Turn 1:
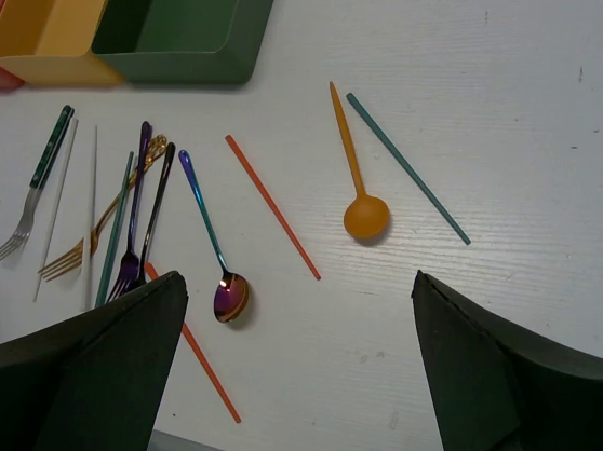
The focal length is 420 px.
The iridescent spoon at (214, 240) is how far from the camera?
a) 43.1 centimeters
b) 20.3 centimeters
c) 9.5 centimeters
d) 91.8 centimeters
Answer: a
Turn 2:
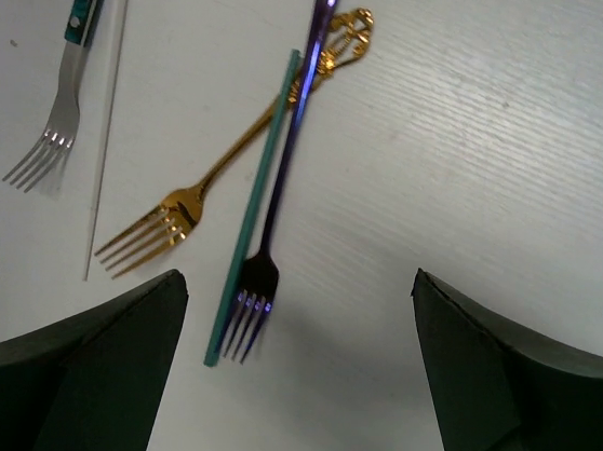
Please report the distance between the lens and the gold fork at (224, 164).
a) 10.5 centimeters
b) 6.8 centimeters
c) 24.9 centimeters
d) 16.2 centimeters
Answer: c
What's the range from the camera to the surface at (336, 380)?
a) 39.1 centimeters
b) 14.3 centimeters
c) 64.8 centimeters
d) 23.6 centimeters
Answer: d
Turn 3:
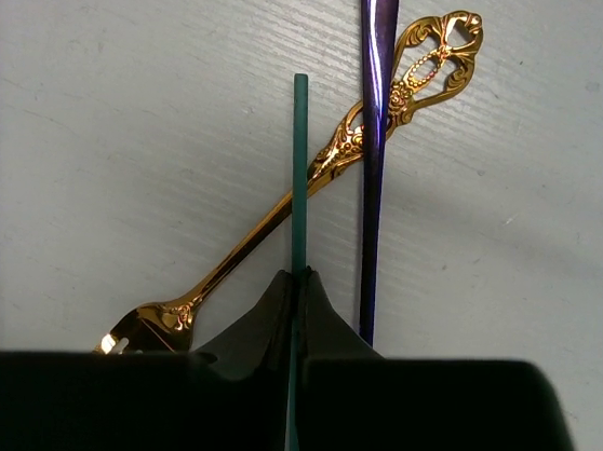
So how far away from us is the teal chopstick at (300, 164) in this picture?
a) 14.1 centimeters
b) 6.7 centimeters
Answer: a
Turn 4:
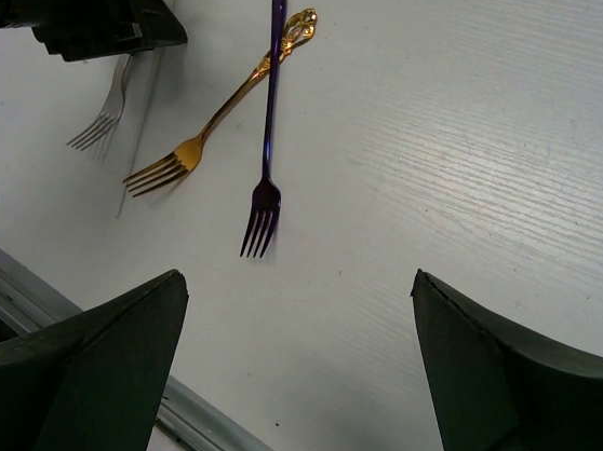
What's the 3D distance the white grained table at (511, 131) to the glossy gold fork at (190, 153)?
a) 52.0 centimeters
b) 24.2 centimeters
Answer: b
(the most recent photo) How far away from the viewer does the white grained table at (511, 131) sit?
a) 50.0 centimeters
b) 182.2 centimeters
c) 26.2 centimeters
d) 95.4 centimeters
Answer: c
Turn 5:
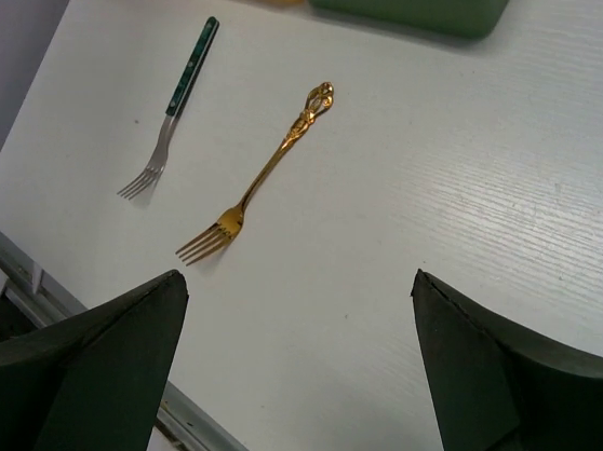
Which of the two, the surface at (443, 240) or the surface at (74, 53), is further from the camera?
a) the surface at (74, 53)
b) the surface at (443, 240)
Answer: a
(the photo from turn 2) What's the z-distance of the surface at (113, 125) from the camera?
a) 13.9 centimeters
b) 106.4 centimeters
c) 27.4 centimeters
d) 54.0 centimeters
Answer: c
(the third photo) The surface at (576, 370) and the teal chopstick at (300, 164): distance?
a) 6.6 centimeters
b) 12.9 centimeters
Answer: b
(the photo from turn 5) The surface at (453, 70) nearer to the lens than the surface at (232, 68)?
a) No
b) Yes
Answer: b
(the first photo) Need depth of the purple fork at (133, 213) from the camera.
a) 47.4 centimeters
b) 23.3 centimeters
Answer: a
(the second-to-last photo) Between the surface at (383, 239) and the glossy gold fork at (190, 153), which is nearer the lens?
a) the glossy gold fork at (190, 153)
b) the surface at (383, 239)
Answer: b
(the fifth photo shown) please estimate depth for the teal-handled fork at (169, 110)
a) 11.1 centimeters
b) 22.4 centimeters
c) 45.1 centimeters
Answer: c
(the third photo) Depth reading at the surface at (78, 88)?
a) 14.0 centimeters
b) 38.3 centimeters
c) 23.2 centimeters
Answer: a
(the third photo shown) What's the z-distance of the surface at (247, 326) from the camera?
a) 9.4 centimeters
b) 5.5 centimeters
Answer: a
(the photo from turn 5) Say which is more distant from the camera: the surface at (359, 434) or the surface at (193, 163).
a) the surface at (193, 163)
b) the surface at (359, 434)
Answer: a
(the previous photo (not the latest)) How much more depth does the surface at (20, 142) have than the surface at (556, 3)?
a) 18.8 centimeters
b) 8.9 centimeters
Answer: a
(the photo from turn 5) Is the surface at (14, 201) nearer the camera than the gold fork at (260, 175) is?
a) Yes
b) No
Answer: b
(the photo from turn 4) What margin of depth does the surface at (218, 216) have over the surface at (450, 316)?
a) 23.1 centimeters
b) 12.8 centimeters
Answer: a
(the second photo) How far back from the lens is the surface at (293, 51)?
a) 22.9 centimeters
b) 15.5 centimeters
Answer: a
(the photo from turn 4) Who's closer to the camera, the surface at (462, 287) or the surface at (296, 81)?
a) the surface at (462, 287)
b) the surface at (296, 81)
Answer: a
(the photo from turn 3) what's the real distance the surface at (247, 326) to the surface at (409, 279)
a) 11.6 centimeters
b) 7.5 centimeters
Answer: b
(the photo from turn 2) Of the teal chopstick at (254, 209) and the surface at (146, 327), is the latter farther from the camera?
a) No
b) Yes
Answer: a
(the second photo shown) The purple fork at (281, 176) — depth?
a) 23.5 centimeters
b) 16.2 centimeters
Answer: a
